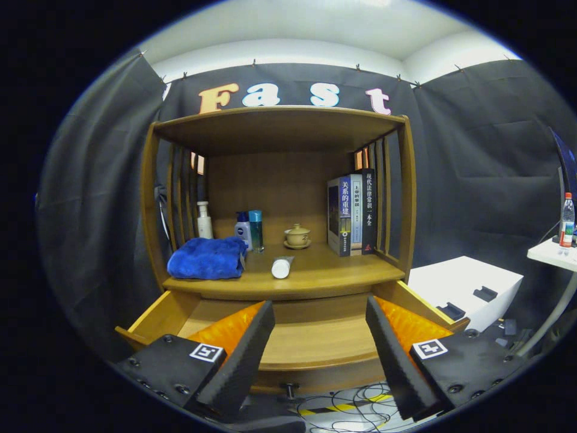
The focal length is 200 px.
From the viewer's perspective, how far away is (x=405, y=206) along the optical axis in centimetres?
36.5

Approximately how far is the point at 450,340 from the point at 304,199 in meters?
0.656

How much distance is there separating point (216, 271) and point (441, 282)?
0.713 metres

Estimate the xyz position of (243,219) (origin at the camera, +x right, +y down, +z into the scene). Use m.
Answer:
(-0.148, 0.011, 0.627)

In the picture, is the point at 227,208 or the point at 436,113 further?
the point at 436,113

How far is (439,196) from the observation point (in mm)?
1044

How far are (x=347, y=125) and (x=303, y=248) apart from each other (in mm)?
439

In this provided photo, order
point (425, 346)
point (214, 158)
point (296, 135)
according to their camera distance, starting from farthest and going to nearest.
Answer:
point (214, 158) > point (296, 135) > point (425, 346)

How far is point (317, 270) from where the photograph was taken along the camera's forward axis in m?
0.443

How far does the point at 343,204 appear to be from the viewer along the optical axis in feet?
1.673

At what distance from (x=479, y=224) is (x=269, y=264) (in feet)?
4.062

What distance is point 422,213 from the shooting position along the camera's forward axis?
41.11 inches

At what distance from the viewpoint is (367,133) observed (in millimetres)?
438

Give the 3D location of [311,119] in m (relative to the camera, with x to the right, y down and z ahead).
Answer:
(0.041, -0.239, 0.377)

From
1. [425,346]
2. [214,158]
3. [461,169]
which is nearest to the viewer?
[425,346]

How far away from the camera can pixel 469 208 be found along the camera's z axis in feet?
2.811

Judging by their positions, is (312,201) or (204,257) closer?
(204,257)

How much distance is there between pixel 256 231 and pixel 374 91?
4.722 feet

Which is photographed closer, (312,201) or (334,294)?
(334,294)

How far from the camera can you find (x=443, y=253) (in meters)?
1.073

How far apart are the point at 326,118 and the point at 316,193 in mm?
353

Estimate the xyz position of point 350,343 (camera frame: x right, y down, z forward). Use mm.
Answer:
(112, 291, 300)

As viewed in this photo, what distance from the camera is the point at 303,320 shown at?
40.2 centimetres
